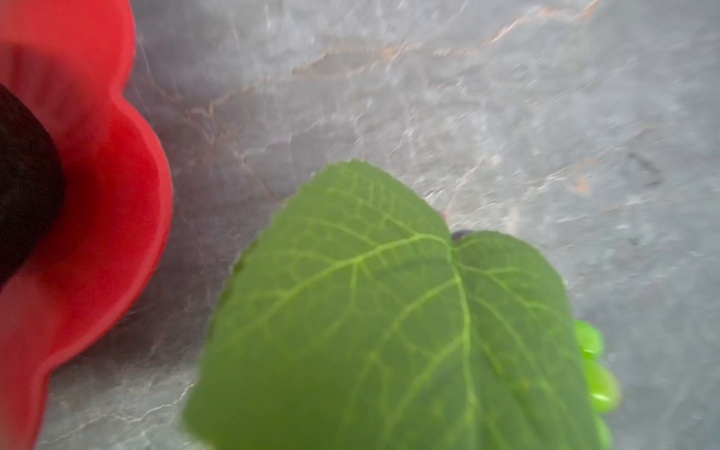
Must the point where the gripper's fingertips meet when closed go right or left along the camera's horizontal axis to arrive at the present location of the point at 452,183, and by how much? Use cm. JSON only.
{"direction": "right", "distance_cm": 6.3}

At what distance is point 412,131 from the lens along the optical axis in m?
0.176

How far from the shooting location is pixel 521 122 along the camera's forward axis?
20.0cm

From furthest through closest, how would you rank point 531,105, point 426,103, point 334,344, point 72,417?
1. point 531,105
2. point 426,103
3. point 72,417
4. point 334,344

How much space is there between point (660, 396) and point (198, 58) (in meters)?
0.393

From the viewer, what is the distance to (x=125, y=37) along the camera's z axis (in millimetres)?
96

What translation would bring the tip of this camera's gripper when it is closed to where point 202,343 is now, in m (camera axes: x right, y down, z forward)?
(-0.081, 0.007, 0.035)

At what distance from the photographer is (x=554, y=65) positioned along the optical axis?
21.8 centimetres

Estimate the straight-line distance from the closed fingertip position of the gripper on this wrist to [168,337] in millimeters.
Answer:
102

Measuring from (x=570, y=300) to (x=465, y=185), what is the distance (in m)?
0.112

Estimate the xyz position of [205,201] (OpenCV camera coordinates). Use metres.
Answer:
(-0.087, -0.010, 0.139)

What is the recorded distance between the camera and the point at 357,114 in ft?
0.550

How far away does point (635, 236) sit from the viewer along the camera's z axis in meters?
0.211

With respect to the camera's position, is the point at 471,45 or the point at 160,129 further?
the point at 471,45

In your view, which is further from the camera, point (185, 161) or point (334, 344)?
point (185, 161)

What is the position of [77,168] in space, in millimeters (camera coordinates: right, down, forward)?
(-135, -23, 120)

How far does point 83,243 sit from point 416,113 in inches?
7.68

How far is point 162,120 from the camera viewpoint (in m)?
0.140

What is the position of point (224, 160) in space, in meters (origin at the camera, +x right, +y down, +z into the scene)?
(-0.079, -0.033, 0.145)

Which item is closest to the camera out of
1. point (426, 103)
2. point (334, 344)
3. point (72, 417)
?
point (334, 344)

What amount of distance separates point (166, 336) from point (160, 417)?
0.114 ft

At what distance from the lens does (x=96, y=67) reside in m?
0.103

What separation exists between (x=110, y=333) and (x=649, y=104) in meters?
0.441

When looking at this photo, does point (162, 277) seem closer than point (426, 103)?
Yes

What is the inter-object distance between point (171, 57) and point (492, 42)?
0.229 metres

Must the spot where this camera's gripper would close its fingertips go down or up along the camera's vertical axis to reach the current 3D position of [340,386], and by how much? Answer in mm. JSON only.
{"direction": "up", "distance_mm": 21}

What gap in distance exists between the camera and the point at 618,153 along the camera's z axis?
221mm
